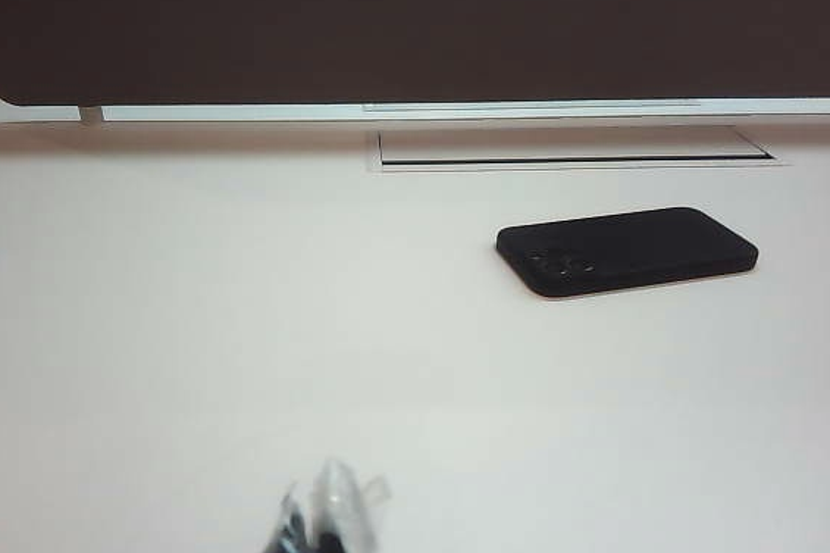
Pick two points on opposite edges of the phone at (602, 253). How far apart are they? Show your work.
True span ≈ 16.8 cm
Opposite edges: (510, 264), (741, 237)
Apparent span = √((741 − 510)² + (264 − 237)²) = 233 px
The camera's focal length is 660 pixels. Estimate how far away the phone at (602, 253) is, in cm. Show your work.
Distance from the camera = focal length × true span ÷ apparent span = 660 × 16.8 ÷ 233 = 47.6 cm
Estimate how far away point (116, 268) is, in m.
0.461
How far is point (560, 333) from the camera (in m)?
0.393
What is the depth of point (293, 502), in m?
0.286
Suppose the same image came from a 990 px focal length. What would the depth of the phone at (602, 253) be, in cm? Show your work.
Distance from the camera = focal length × true span ÷ apparent span = 990 × 16.8 ÷ 233 = 71.4 cm
